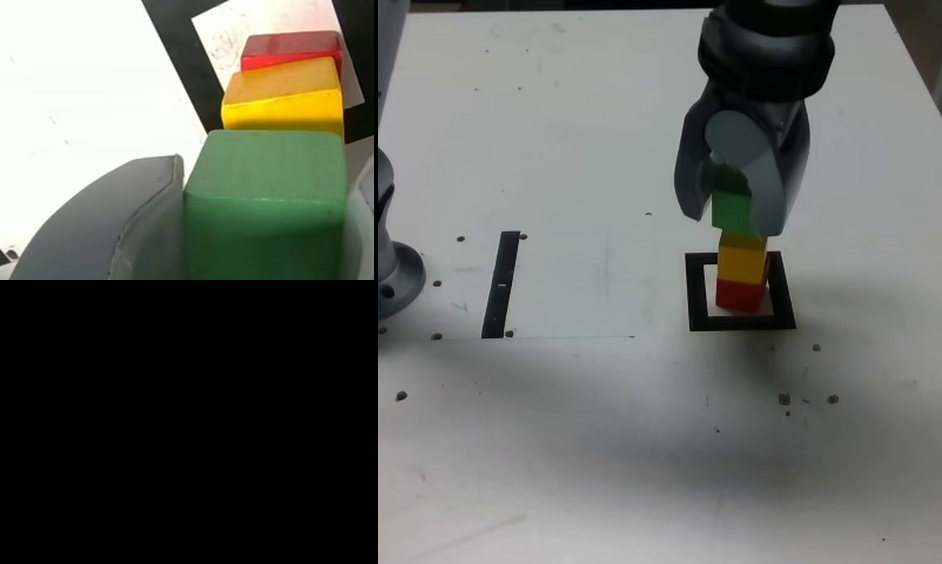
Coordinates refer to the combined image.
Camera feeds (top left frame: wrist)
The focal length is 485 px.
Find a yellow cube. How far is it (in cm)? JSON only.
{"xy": [285, 99], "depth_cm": 15.7}
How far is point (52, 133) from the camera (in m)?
0.276
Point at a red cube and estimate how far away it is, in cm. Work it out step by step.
Location: (291, 46)
Endpoints: (244, 47), (344, 55)
Span in pixels = √((344 - 244)² + (55 - 47)²) = 100 px
Real span ≈ 4.2 cm
Depth = focal length × real span / span in pixels = 485 × 4.2 / 100 = 20.4 cm
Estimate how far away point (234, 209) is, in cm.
11.5
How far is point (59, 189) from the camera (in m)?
0.296
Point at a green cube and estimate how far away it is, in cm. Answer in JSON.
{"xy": [265, 226], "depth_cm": 11.5}
